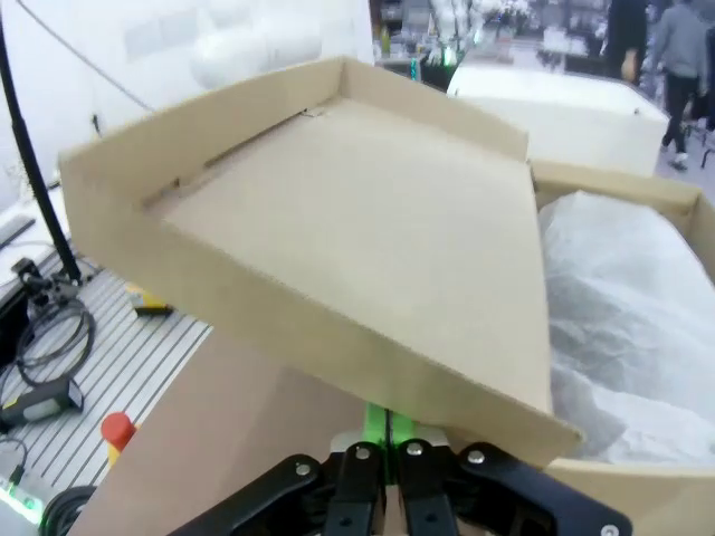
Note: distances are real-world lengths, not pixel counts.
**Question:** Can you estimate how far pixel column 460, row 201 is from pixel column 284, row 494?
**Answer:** Approx. 23 cm.

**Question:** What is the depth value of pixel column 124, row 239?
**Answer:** Approx. 11 cm.

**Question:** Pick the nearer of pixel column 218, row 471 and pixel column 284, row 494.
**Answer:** Pixel column 284, row 494.

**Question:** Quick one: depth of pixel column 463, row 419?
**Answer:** Approx. 11 cm.

